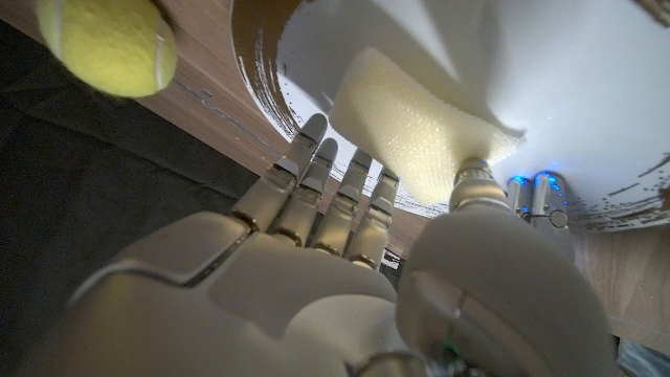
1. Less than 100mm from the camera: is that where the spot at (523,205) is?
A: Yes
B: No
B
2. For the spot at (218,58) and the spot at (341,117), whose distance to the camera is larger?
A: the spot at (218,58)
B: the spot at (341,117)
A
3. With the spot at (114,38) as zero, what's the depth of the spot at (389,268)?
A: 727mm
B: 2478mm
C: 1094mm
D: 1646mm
A
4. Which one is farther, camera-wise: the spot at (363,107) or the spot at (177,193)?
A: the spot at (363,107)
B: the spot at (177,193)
B
